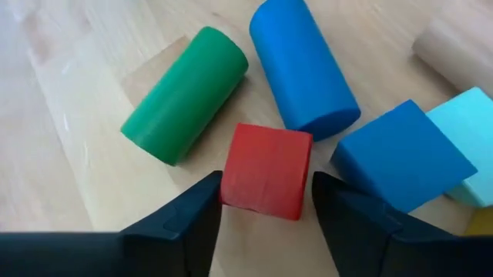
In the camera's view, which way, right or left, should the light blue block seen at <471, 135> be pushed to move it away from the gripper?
Right.
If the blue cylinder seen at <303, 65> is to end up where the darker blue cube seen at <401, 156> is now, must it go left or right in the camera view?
Right.
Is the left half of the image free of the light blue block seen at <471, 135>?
Yes.
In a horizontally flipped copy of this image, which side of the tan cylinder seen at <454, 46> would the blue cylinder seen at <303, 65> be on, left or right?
Right.
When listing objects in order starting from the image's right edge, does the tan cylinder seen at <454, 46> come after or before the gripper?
Before.
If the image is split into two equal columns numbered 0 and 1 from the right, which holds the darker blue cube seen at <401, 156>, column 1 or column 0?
Column 0.
